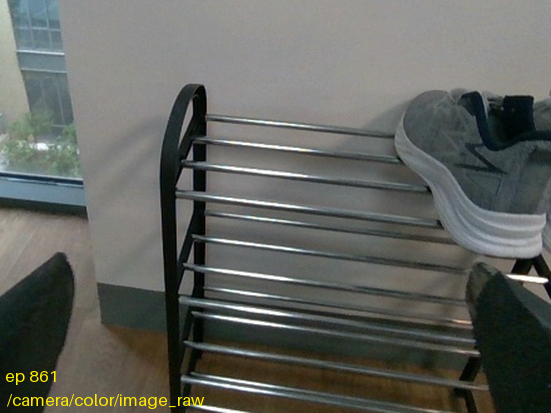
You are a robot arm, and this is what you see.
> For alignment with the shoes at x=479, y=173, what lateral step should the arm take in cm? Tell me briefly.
Estimate: 19.5 cm right.
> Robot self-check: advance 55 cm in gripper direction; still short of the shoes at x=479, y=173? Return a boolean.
false
